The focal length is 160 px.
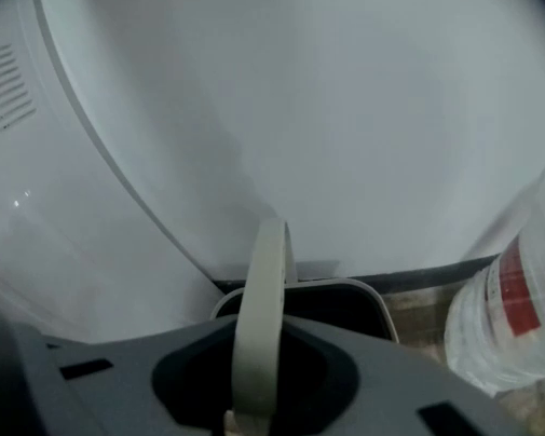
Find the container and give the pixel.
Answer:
(350, 298)

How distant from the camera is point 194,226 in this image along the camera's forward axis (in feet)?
0.818

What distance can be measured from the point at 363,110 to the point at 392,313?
1.443ft

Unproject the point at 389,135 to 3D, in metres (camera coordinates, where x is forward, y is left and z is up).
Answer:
(0.140, -0.117, 0.084)

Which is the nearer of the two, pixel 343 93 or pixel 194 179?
pixel 343 93

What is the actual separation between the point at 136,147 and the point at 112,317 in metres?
0.231

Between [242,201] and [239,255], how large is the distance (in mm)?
129

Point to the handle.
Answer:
(260,314)

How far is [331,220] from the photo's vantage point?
0.223 meters

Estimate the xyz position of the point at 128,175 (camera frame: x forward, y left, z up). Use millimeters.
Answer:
(184, 206, 68)

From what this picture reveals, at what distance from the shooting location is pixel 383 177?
171 millimetres

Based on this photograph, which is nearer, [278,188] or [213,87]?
[213,87]

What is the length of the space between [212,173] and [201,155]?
24mm

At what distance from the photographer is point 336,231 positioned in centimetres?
23.5

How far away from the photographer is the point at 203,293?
0.336m

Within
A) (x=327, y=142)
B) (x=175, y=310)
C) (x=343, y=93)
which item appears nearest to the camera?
(x=343, y=93)

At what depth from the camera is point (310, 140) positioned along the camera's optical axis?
0.155m

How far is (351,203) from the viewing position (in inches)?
7.89

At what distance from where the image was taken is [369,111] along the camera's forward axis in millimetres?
128
